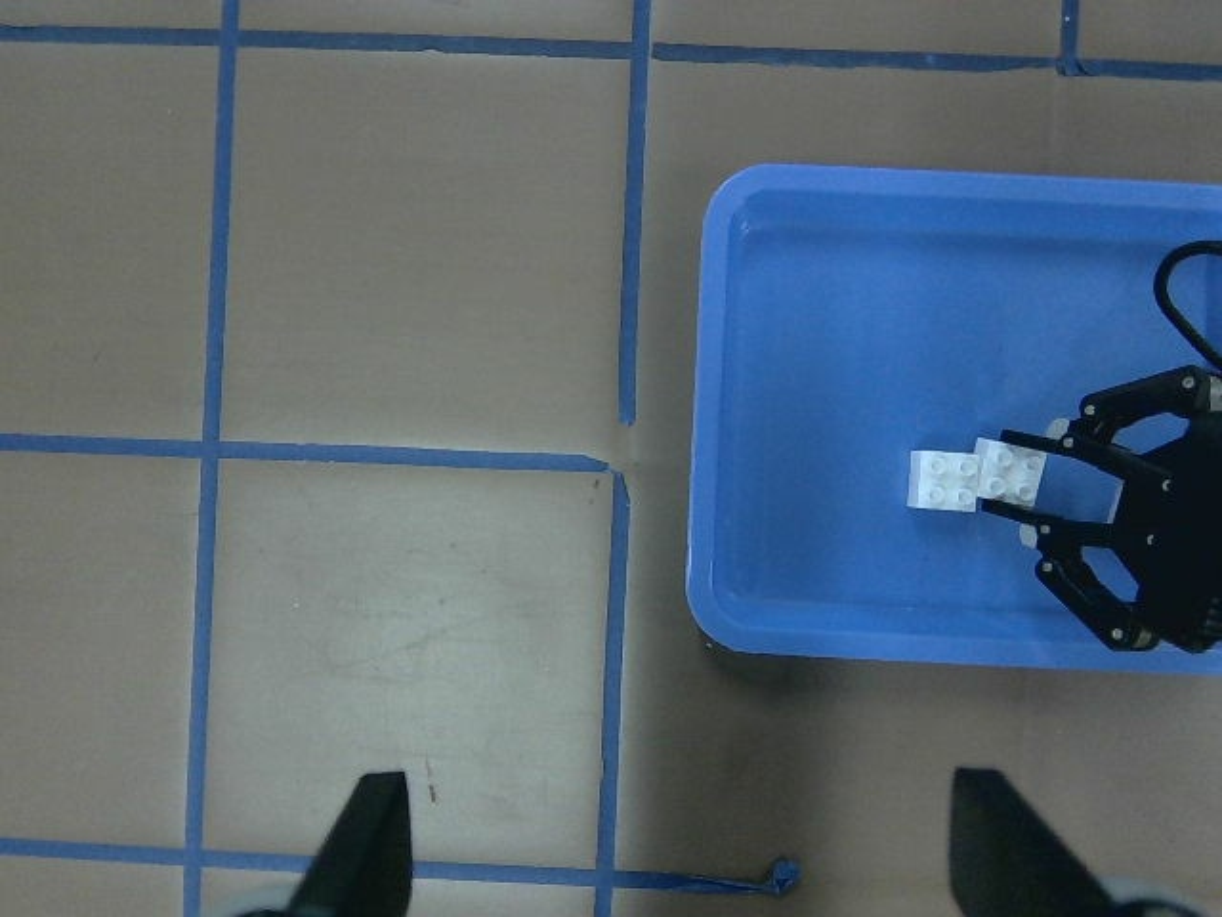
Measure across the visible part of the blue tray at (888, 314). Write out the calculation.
Physical span: about 26.6 cm
Edge pixels: (952, 662), (975, 174)
Span in pixels = sqrt((975 - 952)^2 + (662 - 174)^2) = 489 px
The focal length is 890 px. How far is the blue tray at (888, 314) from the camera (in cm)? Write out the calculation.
Depth = focal length * physical span / span in pixels = 890 * 26.6 / 489 = 48.4 cm
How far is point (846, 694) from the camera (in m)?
0.512
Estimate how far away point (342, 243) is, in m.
0.518
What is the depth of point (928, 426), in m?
0.510
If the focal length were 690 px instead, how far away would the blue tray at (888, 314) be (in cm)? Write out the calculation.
Depth = focal length * physical span / span in pixels = 690 * 26.6 / 489 = 37.5 cm
